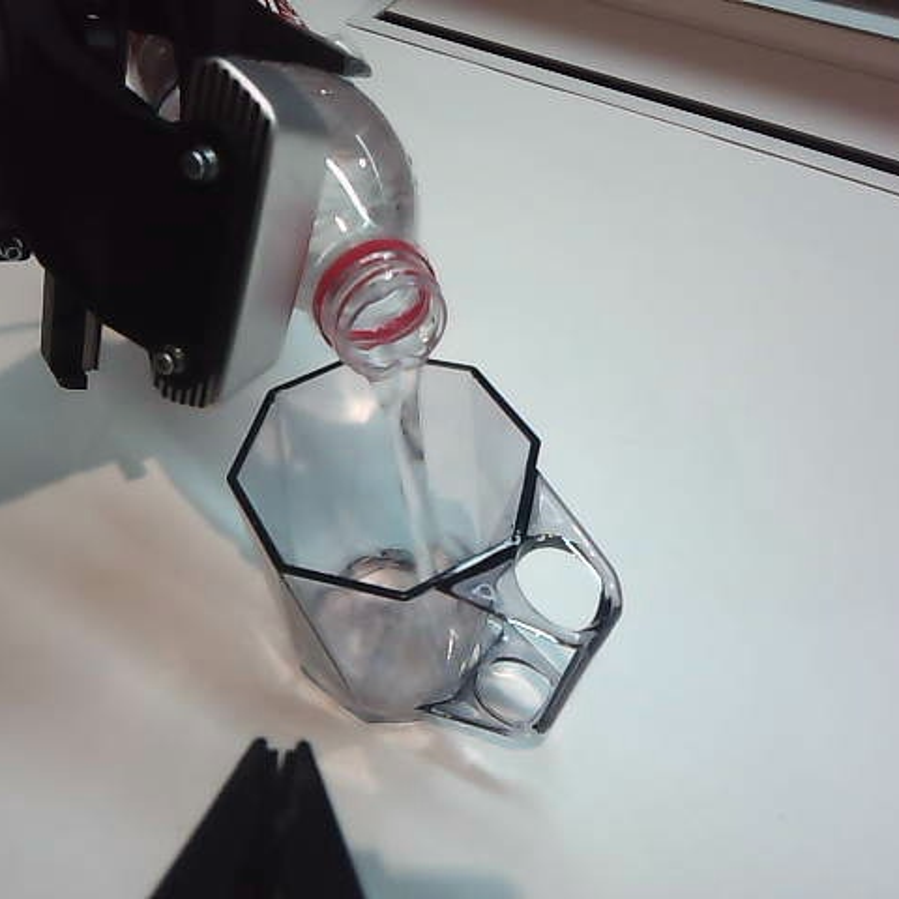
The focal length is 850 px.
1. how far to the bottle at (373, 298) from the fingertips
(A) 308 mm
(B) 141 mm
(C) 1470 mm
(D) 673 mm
B
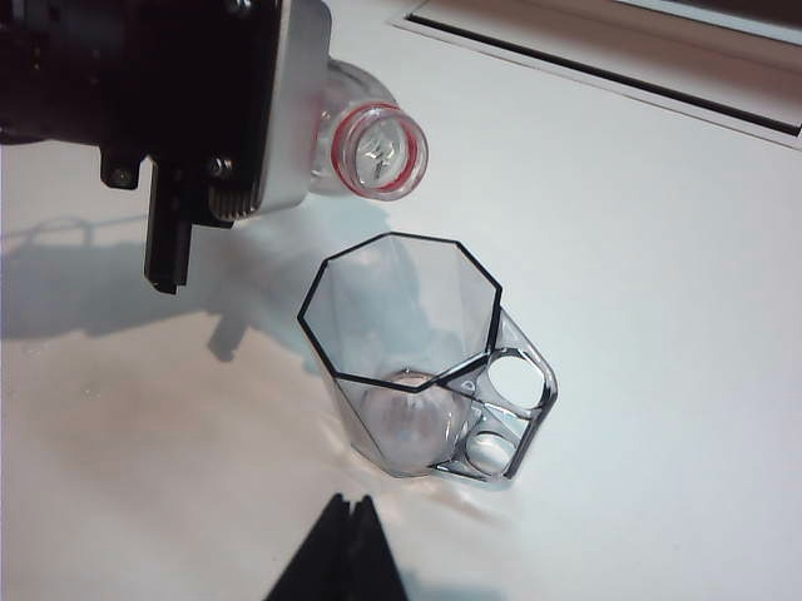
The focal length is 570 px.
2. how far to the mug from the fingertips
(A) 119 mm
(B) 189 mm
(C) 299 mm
B
